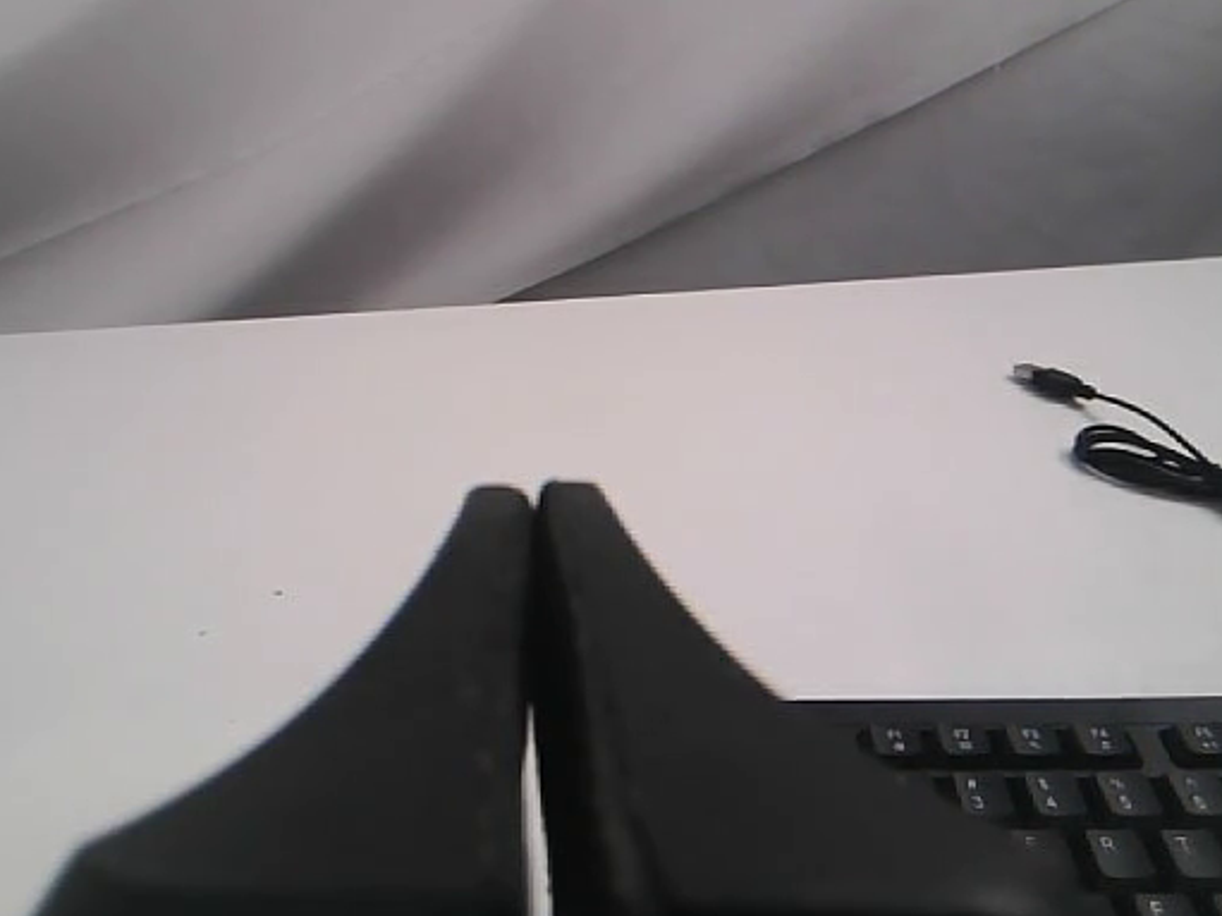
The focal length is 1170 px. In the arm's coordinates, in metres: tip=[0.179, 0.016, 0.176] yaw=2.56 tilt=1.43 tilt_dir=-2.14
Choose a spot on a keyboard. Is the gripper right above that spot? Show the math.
Keyboard: pixel (1158, 797)
Spot straight below the gripper: below the picture
Gap right in the picture ≈ 0.159 m
Gap up in the picture ≈ 0.130 m
Picture right, in the arm's axes = (cos(yaw), sin(yaw)) = (cos(2.56), sin(2.56)) = (-0.836, 0.549)
Picture up, in the arm's axes = (-sin(yaw), cos(yaw)) = (-0.549, -0.836)
Move = gap right · picture right + gap up · picture up = 0.159 · (-0.836, 0.549) + 0.130 · (-0.549, -0.836) = (-0.204, -0.021) m
Goal = tip + move = (0.179, 0.016) + (-0.204, -0.021) = (-0.025, -0.005) m
Distance to move = √((-0.204)² + (-0.021)²) = 0.205 m
Lined up (within 0.02 m)? 0.205 ≥ 0.02, so no
